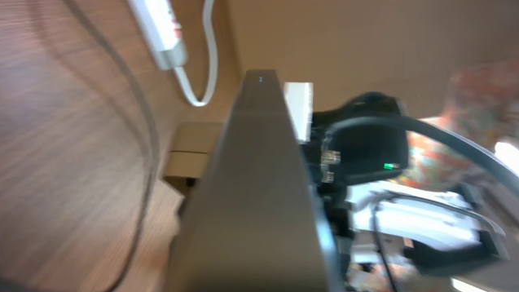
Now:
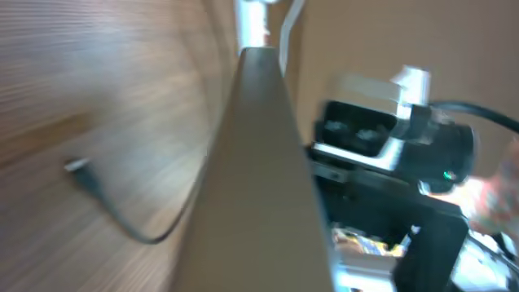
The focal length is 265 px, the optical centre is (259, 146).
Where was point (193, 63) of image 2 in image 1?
[87, 85]
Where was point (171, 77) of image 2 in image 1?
[59, 111]
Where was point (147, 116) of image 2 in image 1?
[39, 166]
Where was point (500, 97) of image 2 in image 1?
[435, 32]
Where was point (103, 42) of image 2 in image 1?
out of view
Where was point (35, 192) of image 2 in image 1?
out of view
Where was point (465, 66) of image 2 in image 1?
[397, 9]
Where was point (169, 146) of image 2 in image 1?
[87, 187]
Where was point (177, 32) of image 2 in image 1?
[47, 55]
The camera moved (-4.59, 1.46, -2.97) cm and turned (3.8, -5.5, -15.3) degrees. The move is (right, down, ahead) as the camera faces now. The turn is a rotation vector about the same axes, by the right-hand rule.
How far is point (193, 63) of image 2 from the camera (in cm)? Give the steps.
Same point in image 1: (87, 85)
Lens distortion: small
With the camera's turn undone = (87, 85) rotated by (-3.8, 5.5, 15.3) degrees = (141, 69)
Parallax in x = 141 - 193 = -52 px
Pixels from centre = 141 - 259 = -118 px
Depth = (focal length * move right - pixels from centre * move ahead) / parallax = (265 * (-4.59) - (-118) * (-2.97)) / (-52) = (-1216.35 - 350.46) / (-52) = -1566.81 / (-52) = 30.1 cm
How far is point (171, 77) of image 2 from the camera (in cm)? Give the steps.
Same point in image 1: (59, 111)
Lens distortion: small
With the camera's turn undone = (59, 111) rotated by (-3.8, 5.5, 15.3) degrees = (111, 86)
Parallax in x = 111 - 171 = -60 px
Pixels from centre = 111 - 259 = -148 px
Depth = (focal length * move right - pixels from centre * move ahead) / parallax = (265 * (-4.59) - (-148) * (-2.97)) / (-60) = (-1216.35 - 439.56) / (-60) = -1655.91 / (-60) = 27.6 cm
